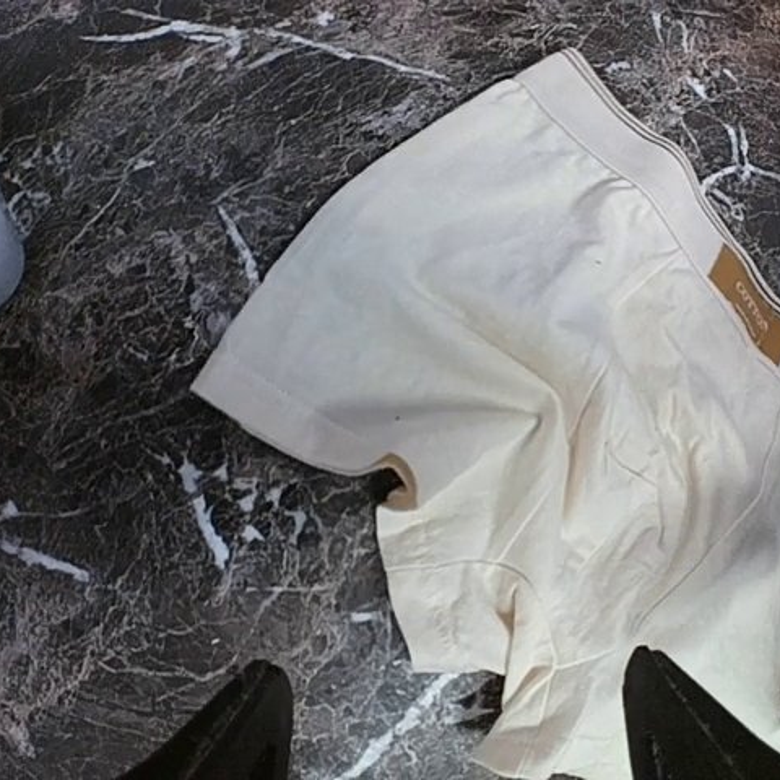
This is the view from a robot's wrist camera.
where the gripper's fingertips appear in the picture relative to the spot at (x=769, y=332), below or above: below
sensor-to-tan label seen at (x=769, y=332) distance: 22.5 cm
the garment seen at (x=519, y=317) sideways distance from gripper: 2.4 cm to the right
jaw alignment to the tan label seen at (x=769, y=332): 14.5 cm to the right, 2.1 cm up
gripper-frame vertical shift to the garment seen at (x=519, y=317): 3.0 cm up
